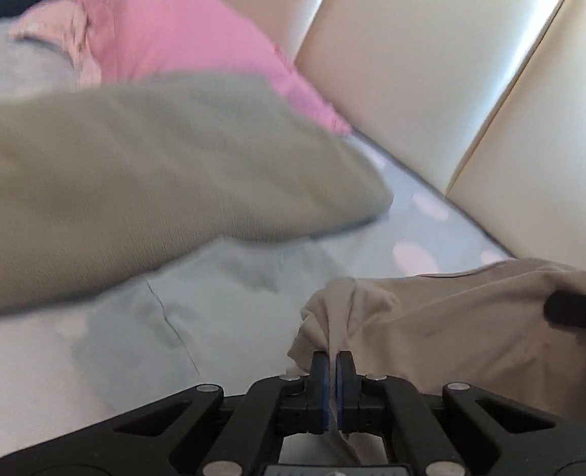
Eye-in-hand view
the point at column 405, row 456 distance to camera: 0.063 m.
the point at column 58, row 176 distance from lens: 0.265 m.
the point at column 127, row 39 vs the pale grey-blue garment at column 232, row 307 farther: The point at column 127, row 39.
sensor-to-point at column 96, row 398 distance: 0.202 m.
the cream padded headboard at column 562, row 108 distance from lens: 0.478 m.
